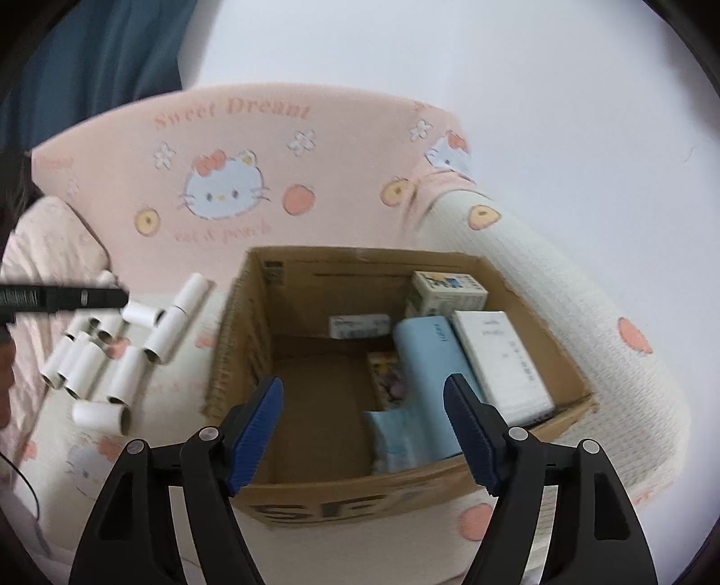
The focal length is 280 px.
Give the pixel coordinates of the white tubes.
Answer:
(86,370)

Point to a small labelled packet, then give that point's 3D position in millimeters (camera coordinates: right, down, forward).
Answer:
(357, 325), at (-3, 30, 363)

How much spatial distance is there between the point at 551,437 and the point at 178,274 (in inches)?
27.98

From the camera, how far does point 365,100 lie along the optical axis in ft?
1.585

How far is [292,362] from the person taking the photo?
0.390 m

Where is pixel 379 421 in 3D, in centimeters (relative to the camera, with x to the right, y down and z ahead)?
(2.0, 12.5, 27.2)

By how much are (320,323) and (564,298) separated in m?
0.305

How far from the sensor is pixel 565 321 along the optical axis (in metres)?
0.238

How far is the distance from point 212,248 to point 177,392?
341mm

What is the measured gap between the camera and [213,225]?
0.535 meters

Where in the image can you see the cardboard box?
[396, 360]

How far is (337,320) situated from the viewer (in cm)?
35.8

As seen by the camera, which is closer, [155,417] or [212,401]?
[212,401]

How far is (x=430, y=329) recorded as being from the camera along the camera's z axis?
0.298 m

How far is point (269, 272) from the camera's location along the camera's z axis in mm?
309

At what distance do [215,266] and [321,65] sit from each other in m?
0.522

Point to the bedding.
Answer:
[585, 315]

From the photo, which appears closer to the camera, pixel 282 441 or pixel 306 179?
pixel 282 441

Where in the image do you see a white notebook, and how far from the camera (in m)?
[499,360], 0.248 m

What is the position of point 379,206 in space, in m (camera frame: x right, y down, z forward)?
(0.042, -0.216, 0.600)

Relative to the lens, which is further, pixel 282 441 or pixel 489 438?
pixel 282 441

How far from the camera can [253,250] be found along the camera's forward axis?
287 millimetres

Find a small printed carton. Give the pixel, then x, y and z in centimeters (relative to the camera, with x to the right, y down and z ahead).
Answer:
[450,292], at (10.7, -1.2, 31.8)
